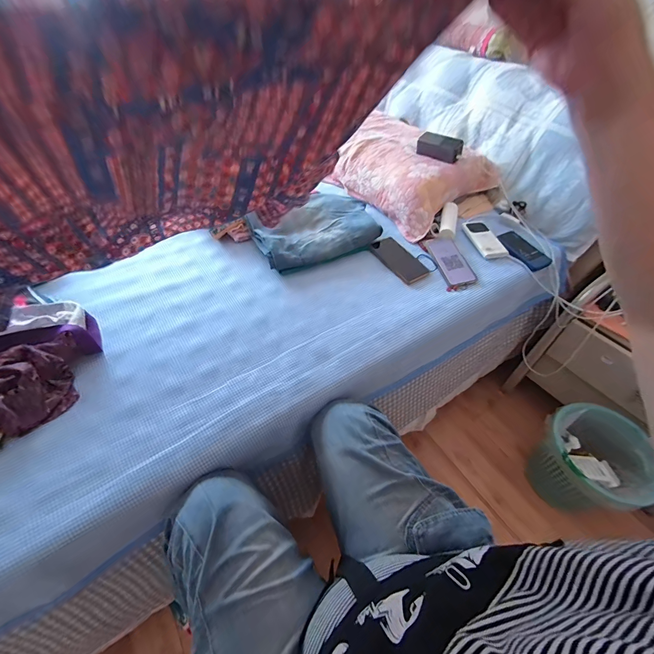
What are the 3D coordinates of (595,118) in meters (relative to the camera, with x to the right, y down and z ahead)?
(0.233, -0.181, 0.281)

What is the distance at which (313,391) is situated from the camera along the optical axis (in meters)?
0.628

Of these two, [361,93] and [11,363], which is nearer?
[361,93]

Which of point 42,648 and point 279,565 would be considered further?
point 42,648

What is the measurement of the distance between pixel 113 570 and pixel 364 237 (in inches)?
33.16

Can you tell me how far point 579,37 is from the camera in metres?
0.265

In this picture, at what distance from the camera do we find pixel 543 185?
940 millimetres

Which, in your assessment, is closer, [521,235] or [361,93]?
[361,93]

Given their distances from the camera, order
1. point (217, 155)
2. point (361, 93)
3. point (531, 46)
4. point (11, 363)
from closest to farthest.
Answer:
point (531, 46), point (361, 93), point (217, 155), point (11, 363)

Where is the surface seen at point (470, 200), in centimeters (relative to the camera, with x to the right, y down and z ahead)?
(44.6, -39.3, 100.2)

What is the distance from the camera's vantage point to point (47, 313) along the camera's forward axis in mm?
637

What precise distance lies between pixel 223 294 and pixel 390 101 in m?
1.066

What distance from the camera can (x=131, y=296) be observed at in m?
0.734

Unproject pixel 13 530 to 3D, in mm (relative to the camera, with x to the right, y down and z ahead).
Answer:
(-432, 280, 445)

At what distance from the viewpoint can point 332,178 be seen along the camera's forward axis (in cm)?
110.9

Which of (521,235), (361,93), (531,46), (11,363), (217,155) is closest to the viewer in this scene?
(531,46)

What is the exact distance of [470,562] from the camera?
27.5 centimetres

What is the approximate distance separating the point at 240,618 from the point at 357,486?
0.736ft

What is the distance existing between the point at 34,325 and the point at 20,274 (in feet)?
0.932

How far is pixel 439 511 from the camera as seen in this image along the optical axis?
0.484 metres

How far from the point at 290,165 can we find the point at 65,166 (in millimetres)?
254

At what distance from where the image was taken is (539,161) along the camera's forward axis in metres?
0.934

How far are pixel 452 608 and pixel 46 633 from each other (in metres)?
0.666
